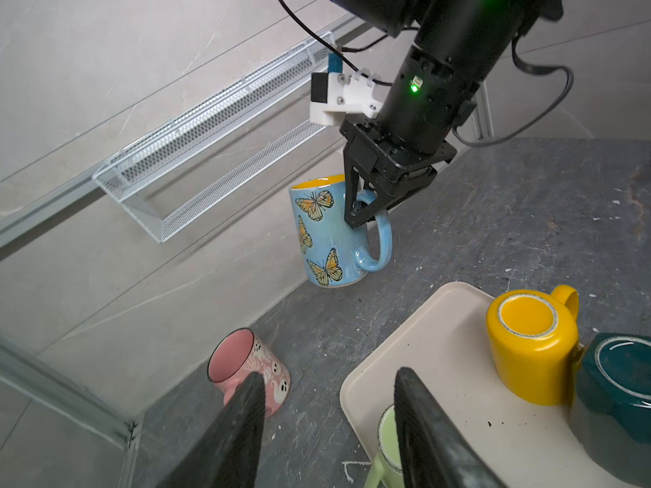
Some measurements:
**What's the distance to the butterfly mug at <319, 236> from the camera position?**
About 11.9in

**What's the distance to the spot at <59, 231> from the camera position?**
About 19.6in

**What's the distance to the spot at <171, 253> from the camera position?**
About 23.1in

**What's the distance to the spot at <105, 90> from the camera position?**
About 18.0in

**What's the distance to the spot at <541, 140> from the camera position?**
About 25.8in

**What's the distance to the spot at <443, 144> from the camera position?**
About 9.6in

